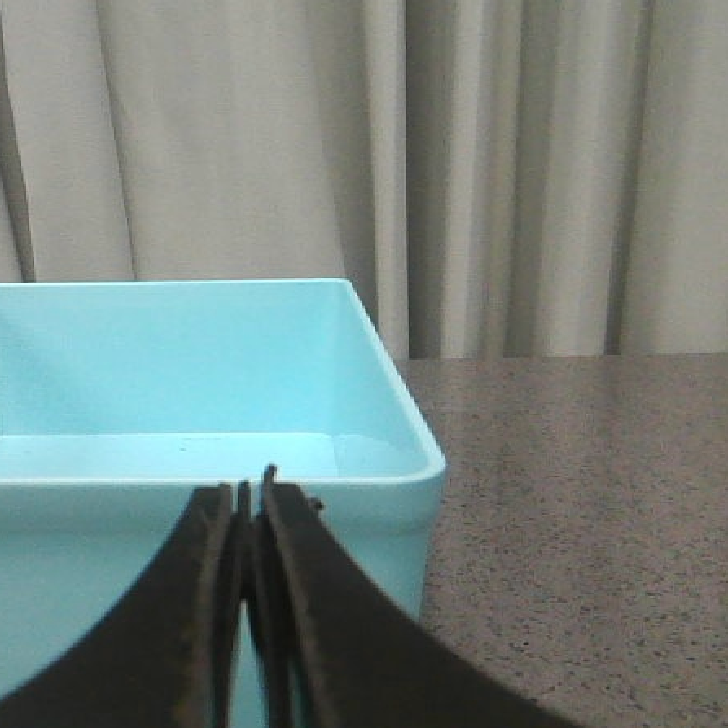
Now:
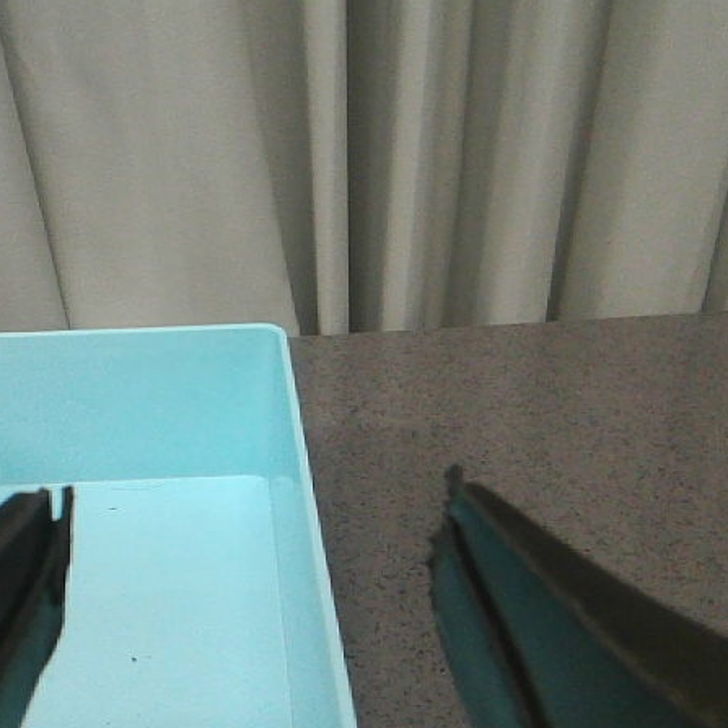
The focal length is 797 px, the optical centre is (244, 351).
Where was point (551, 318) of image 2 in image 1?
[610, 351]
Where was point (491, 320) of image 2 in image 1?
[549, 351]
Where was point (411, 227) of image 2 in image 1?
[468, 251]
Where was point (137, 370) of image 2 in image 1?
[212, 319]
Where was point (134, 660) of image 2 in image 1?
hidden
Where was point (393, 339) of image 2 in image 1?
[453, 358]
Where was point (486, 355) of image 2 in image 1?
[546, 367]
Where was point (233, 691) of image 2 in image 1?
hidden
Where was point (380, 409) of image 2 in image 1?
[441, 399]
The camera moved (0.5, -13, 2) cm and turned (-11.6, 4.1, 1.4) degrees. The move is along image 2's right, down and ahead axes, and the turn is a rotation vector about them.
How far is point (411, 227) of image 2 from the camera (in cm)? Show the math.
Same point in image 1: (468, 251)
Lens distortion: small
Corrected for the turn = (468, 251) rotated by (11.6, -4.1, -1.4) degrees = (412, 79)
Parallax in y = 79 - 227 = -148 px
Pixels from centre = 79 - 351 = -272 px
Depth = (focal length * move down - pixels from centre * move ahead) / parallax = (797 * (-13) - (-272) * 2) / (-148) = (-10361 - (-544)) / (-148) = -9817 / (-148) = 66.3 cm
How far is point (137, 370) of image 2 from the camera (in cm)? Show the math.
Same point in image 1: (212, 319)
Lens distortion: small
Corrected for the turn = (212, 319) rotated by (11.6, -4.1, -1.4) degrees = (150, 155)
Parallax in y = 155 - 370 = -215 px
Pixels from centre = 155 - 351 = -196 px
Depth = (focal length * move down - pixels from centre * move ahead) / parallax = (797 * (-13) - (-196) * 2) / (-215) = (-10361 - (-392)) / (-215) = -9969 / (-215) = 46.4 cm
